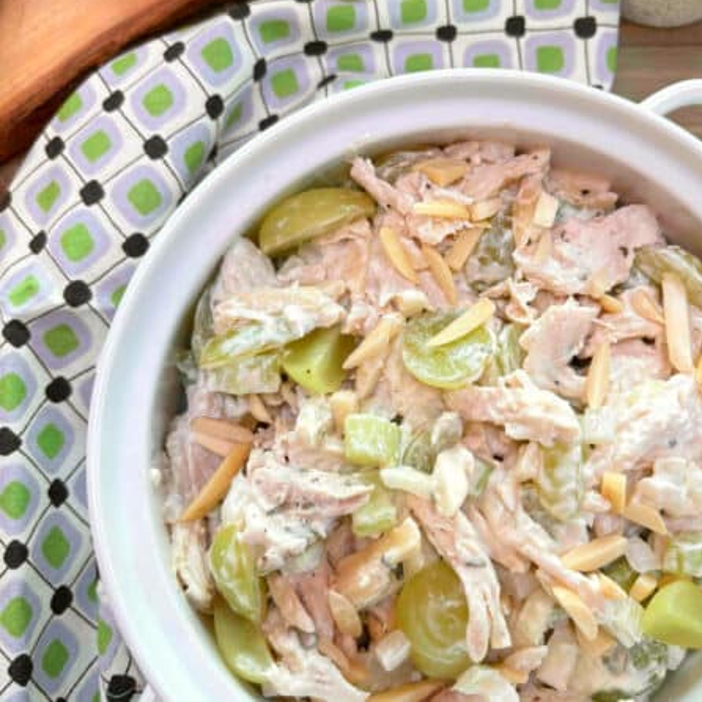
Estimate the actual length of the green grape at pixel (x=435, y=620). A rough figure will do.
2 centimeters
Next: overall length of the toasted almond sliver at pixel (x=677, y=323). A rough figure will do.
2 centimeters
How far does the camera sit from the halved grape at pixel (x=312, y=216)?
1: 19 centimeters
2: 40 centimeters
2
